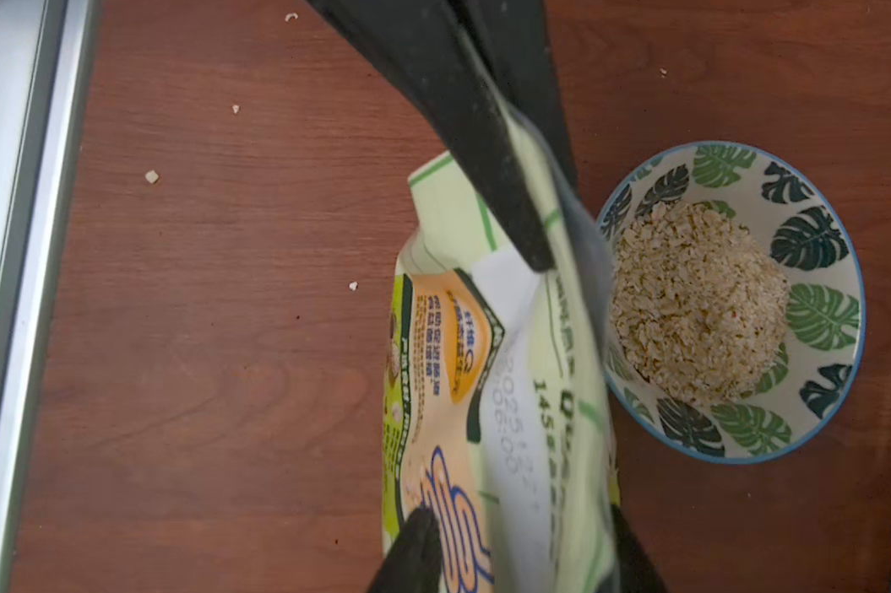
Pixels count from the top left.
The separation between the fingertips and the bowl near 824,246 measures 21.0 cm.
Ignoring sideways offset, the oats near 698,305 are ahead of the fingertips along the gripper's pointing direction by 15.6 cm.
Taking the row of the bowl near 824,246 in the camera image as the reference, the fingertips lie below it.
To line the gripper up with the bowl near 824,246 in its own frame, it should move 13.3 cm right and 3.5 cm down.
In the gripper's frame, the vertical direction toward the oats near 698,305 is down.
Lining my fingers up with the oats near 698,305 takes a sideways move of 8.0 cm right.
